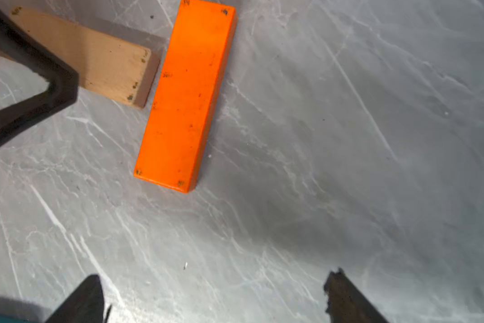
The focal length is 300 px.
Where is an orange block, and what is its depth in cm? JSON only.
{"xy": [194, 66], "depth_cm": 15.2}
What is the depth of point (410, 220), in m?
0.14
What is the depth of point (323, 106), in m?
0.15
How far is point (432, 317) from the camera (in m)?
0.13
